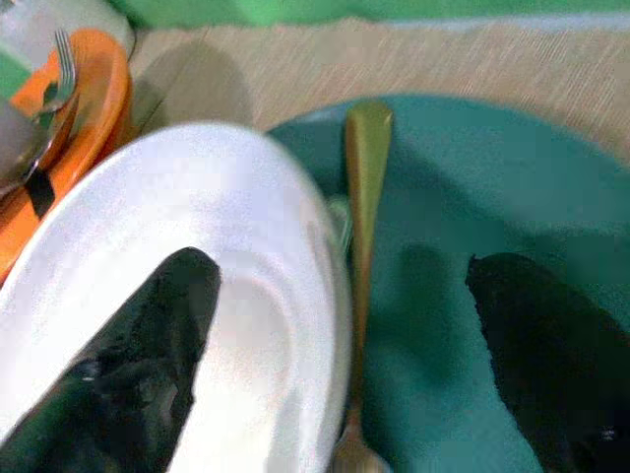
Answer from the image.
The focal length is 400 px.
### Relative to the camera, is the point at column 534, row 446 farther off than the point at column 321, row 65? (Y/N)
N

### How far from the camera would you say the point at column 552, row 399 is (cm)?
The photo places the point at column 552, row 399 at a depth of 6.7 cm.

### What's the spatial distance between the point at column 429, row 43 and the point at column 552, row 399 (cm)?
Between the point at column 429, row 43 and the point at column 552, row 399, the distance is 15.5 cm.

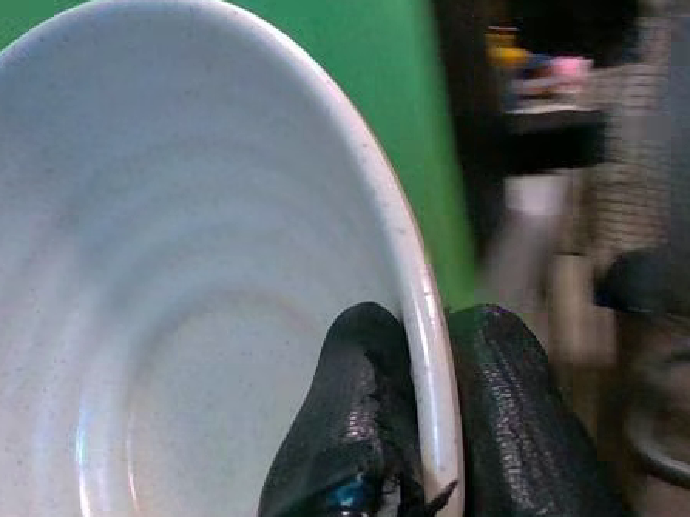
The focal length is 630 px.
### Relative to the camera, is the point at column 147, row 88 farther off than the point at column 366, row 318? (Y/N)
Y

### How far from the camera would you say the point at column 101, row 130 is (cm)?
The photo places the point at column 101, row 130 at a depth of 13.8 cm.

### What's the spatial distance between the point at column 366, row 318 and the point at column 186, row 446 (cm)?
Between the point at column 366, row 318 and the point at column 186, row 446, the distance is 7.6 cm.

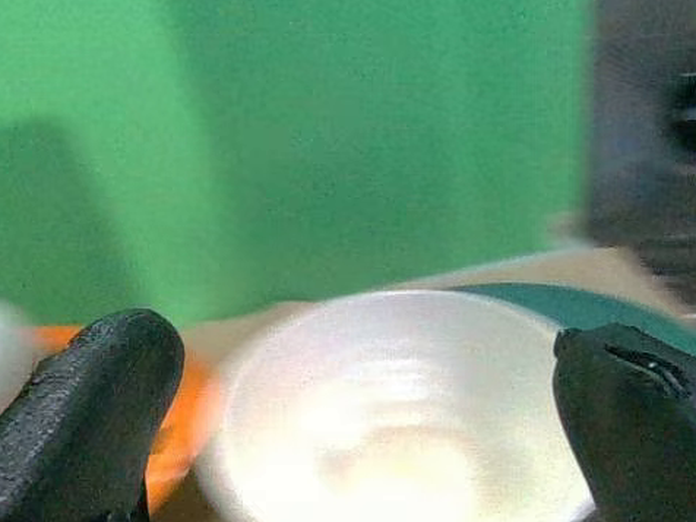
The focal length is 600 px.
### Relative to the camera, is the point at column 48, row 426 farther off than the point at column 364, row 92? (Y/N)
N

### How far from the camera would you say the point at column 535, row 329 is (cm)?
The photo places the point at column 535, row 329 at a depth of 25.5 cm.

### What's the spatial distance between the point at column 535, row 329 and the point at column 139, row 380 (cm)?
Between the point at column 535, row 329 and the point at column 139, row 380, the distance is 20.5 cm.

